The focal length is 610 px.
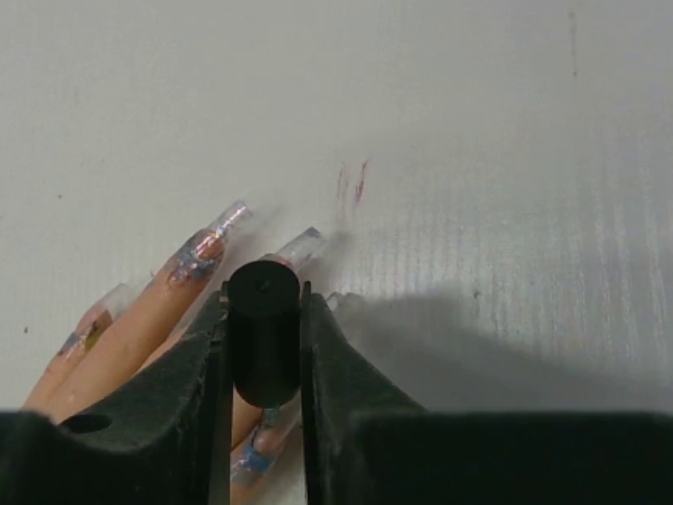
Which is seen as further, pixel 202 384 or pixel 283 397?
pixel 283 397

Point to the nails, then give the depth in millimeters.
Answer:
(202, 244), 178 millimeters

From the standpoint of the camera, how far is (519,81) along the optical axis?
0.15 m

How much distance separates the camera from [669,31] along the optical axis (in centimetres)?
13.8

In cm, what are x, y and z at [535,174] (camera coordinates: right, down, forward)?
(4.8, -1.9, 14.9)

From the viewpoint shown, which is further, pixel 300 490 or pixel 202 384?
pixel 300 490

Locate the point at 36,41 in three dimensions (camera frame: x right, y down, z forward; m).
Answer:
(-0.135, -0.095, 0.261)

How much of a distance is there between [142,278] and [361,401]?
0.14 meters

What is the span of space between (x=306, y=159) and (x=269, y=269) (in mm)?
69

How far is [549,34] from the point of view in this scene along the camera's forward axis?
151mm

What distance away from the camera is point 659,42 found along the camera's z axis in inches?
5.47

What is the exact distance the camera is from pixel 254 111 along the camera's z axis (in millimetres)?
194

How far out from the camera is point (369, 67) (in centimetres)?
17.5

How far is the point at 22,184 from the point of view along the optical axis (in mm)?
253

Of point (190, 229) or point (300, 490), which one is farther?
point (190, 229)

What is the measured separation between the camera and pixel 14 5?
273mm

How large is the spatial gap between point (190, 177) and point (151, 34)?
63 millimetres

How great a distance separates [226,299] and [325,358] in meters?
0.03
